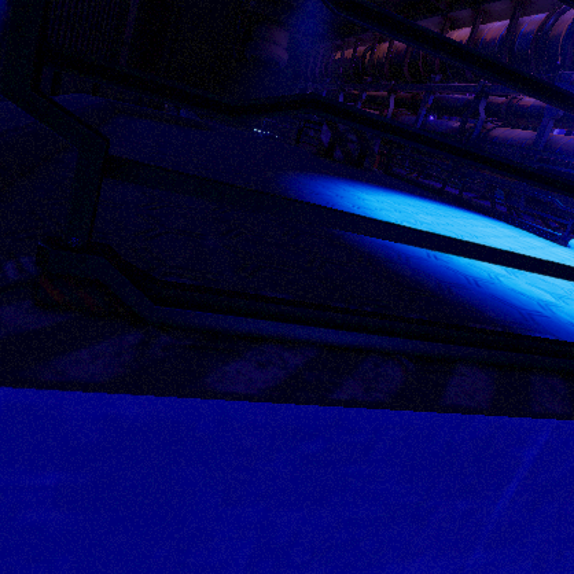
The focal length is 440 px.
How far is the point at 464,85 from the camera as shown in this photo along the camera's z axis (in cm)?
1128

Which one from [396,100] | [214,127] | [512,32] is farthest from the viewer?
[396,100]

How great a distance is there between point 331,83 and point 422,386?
2294 cm

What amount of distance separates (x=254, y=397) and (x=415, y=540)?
2.20ft

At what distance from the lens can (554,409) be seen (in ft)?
4.10

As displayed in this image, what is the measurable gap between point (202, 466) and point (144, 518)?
0.50 ft

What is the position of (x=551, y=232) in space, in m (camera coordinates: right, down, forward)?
(4.20, -0.88, 6.73)

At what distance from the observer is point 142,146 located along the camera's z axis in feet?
11.7

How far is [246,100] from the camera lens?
922 millimetres

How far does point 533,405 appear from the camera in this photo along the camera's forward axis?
4.06ft

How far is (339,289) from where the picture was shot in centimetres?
167

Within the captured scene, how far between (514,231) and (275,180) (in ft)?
13.3

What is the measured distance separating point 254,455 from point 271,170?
12.8 ft

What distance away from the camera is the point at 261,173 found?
13.5 feet

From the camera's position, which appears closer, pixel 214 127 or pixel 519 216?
pixel 214 127

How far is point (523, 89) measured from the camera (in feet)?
3.53

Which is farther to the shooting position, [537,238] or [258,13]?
[258,13]

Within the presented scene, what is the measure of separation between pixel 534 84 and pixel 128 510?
138 centimetres

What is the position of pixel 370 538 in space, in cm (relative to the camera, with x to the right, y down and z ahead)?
(21, 62, 118)

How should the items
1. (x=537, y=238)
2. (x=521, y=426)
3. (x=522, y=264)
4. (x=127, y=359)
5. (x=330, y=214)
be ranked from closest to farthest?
(x=127, y=359), (x=330, y=214), (x=521, y=426), (x=522, y=264), (x=537, y=238)

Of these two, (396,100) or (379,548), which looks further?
(396,100)

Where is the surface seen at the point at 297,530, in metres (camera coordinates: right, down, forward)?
(0.03, 0.55, 1.10)

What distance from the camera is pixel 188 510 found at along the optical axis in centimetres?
98
